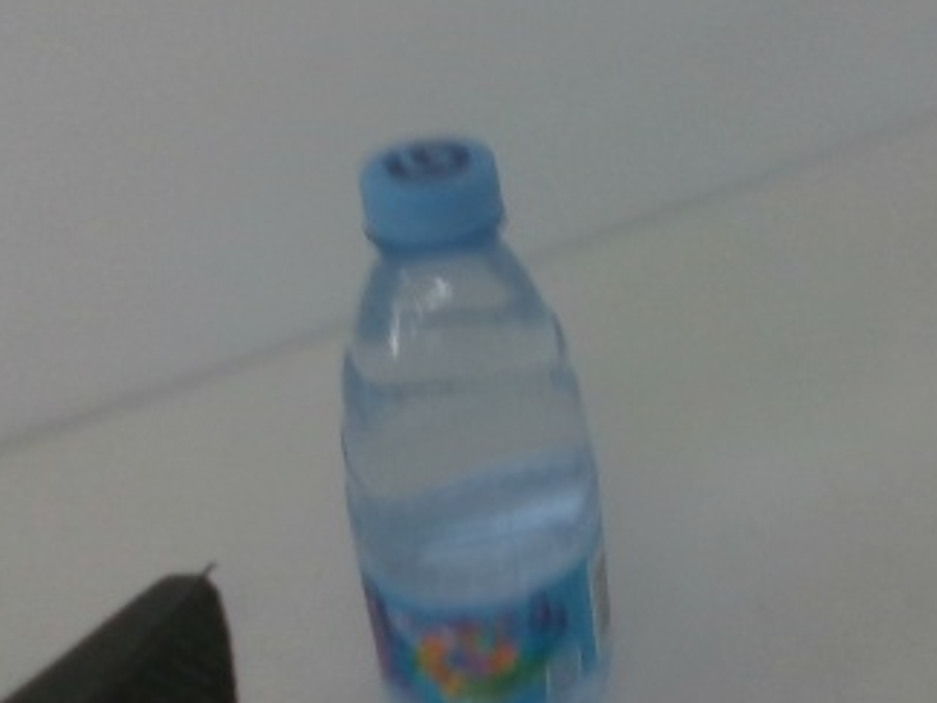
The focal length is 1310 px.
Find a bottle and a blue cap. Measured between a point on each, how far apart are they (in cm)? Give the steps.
Bottle: pixel (467, 449), depth ~ 31.0 cm
Blue cap: pixel (429, 177), depth ~ 29.0 cm
Offset across the image ~ 6.3 cm
Depth offset = 31.0 - 29.0 = 2.0 cm
Total distance = sqrt(offset across the image**2 + depth offset**2) = sqrt(6.3**2 + 2.0**2) = 6.6 cm
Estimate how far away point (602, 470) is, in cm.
46.8
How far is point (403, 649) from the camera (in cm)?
34.2
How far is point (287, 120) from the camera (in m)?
0.525
